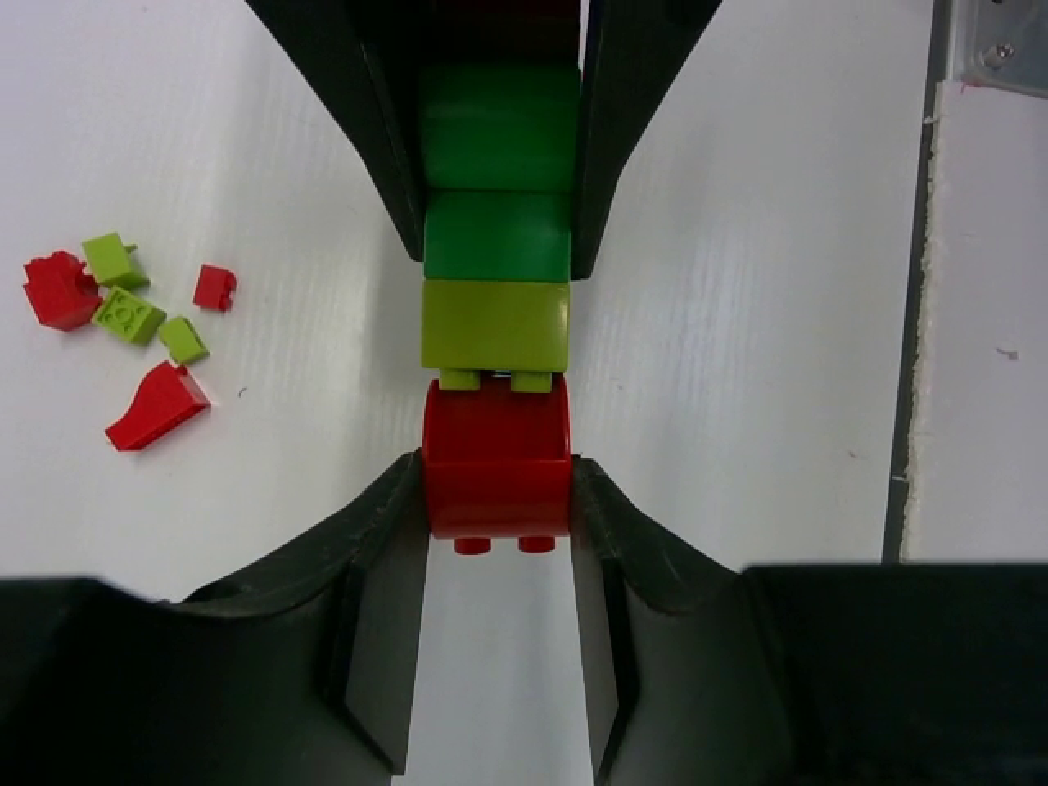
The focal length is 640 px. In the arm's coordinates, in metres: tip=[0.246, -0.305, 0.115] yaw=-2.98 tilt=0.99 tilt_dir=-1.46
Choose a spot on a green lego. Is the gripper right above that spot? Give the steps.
Green lego: at (125, 315)
Going straight down, the gripper lands at: (501, 473)
Offset right in the picture ≈ -0.136 m
Offset up in the picture ≈ 0.058 m
Picture right, in the arm's axes = (cos(yaw), sin(yaw)) = (cos(-2.98), sin(-2.98)) = (-0.987, -0.161)
Picture up, in the arm's axes = (-sin(yaw), cos(yaw)) = (0.161, -0.987)
Move = offset right × picture right + offset up × picture up = -0.136 × (-0.987, -0.161) + 0.058 × (0.161, -0.987) = (0.144, -0.035) m
Goal = tip + move = (0.246, -0.305) + (0.144, -0.035) = (0.390, -0.340) m
Length of the move = √(0.144² + (-0.035)²) = 0.148 m
Lined up (within 0.02 m)? 0.148 ≥ 0.02, so no
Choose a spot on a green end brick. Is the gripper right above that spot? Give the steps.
Green end brick: at (180, 336)
Going straight down, the gripper lands at: (501, 473)
Offset right in the picture ≈ -0.116 m
Offset up in the picture ≈ 0.050 m
Picture right, in the arm's axes = (cos(yaw), sin(yaw)) = (cos(-2.98), sin(-2.98)) = (-0.987, -0.161)
Picture up, in the arm's axes = (-sin(yaw), cos(yaw)) = (0.161, -0.987)
Move = offset right × picture right + offset up × picture up = -0.116 × (-0.987, -0.161) + 0.050 × (0.161, -0.987) = (0.123, -0.031) m
Goal = tip + move = (0.246, -0.305) + (0.123, -0.031) = (0.369, -0.336) m
Length of the move = √(0.123² + (-0.031)²) = 0.127 m
Lined up (within 0.02 m)? 0.127 ≥ 0.02, so no
